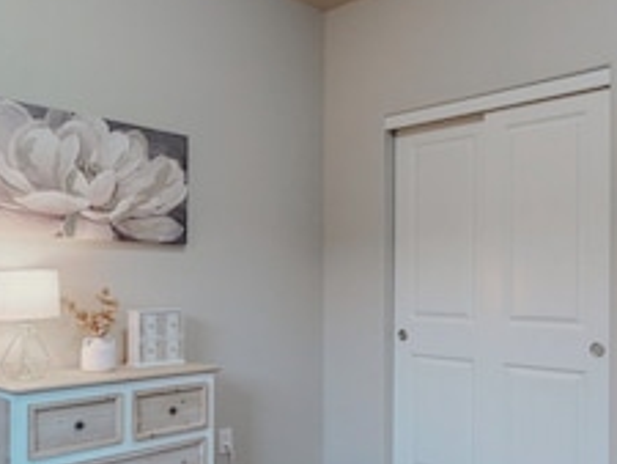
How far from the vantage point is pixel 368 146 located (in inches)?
145

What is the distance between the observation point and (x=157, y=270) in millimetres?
3146

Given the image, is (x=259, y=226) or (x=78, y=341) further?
(x=259, y=226)

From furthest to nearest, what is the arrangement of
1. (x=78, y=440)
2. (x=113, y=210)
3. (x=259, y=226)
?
1. (x=259, y=226)
2. (x=113, y=210)
3. (x=78, y=440)

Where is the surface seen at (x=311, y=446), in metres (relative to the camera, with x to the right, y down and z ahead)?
(0.03, 1.15, 3.72)

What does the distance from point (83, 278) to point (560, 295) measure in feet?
6.46

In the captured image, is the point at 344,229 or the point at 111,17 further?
the point at 344,229

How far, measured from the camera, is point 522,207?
10.1ft

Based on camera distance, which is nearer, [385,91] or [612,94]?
[612,94]

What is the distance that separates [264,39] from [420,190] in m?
1.09

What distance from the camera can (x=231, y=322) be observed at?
3.42m

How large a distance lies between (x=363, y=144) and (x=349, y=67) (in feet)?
1.40

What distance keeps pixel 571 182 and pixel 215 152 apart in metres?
1.62

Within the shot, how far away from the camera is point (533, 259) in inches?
118

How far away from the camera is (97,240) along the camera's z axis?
115 inches

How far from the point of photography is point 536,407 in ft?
9.72

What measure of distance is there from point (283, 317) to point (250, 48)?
1.36 meters

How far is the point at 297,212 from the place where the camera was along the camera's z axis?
12.3 feet

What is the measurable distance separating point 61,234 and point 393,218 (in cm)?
162

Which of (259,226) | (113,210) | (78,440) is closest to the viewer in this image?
(78,440)

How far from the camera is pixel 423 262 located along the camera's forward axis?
137 inches

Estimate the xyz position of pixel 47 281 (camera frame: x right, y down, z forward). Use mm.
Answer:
(-900, 181, 2534)

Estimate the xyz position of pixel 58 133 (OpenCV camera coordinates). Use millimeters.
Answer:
(-946, -370, 2821)
